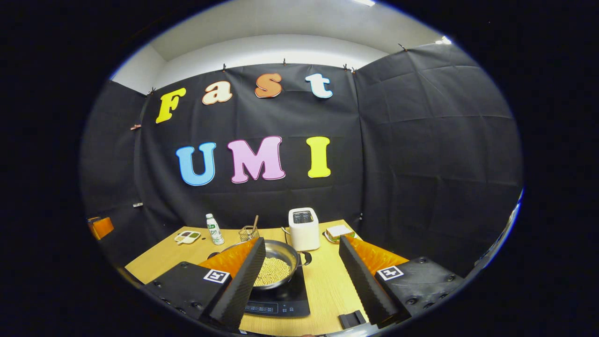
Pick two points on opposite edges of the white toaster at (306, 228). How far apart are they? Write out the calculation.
Real span ≈ 12.6 cm
Edges: (289, 231), (319, 227)
Span in pixels = √((319 − 289)² + (231 − 227)²) = 30 px
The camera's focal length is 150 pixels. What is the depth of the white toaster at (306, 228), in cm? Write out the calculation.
Depth = focal length × real span ÷ span in pixels = 150 × 12.6 ÷ 30 = 63.0 cm
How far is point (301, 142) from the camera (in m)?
1.044
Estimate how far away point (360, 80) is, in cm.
104.2
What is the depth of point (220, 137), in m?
0.923
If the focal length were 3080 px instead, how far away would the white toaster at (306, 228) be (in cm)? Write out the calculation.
Depth = focal length × real span ÷ span in pixels = 3080 × 12.6 ÷ 30 = 1293.6 cm
